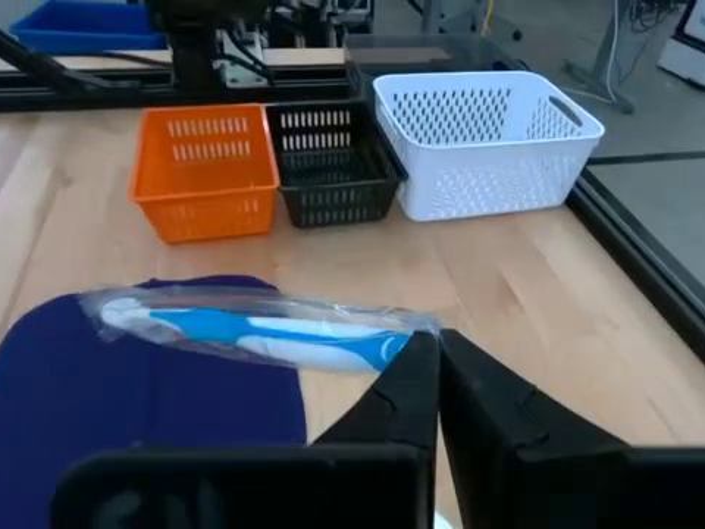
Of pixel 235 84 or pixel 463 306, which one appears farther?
pixel 235 84

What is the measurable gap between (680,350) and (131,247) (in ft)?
1.459

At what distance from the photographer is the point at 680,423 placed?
0.297 m

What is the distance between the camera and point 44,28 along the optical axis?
2.046 metres

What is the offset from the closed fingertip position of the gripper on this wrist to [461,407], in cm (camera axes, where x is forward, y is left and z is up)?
(-2.9, 0.0, -0.5)

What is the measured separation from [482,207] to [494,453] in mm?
400

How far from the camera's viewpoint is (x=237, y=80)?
0.604 metres

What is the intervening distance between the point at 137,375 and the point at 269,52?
1.899 ft

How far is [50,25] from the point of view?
2.073m

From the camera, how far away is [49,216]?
433mm

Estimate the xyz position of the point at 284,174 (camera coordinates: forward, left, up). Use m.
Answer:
(0.503, 0.070, 0.094)

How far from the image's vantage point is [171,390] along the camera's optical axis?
0.308m

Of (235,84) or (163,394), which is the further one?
(235,84)

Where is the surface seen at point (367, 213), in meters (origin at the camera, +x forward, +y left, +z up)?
(0.428, -0.015, 0.045)

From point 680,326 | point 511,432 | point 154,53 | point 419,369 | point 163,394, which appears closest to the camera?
point 511,432

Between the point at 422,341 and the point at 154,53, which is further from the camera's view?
the point at 154,53

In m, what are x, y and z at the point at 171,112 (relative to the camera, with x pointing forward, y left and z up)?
(0.470, 0.174, 0.146)

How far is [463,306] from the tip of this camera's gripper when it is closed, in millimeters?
270

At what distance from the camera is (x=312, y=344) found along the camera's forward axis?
126mm

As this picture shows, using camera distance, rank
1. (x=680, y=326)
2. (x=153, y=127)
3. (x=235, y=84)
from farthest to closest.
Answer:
1. (x=235, y=84)
2. (x=153, y=127)
3. (x=680, y=326)

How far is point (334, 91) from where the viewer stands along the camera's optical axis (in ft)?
2.040

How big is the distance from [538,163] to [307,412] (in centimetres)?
29.1

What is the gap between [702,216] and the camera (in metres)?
1.929

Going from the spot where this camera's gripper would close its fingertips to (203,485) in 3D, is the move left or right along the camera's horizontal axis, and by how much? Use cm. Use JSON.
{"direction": "left", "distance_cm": 3.0}

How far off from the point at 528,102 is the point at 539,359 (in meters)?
0.315

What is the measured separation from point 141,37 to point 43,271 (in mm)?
1923

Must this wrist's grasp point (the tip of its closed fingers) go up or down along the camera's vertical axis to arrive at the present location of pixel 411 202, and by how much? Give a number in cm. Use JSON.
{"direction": "up", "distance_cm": 7.5}
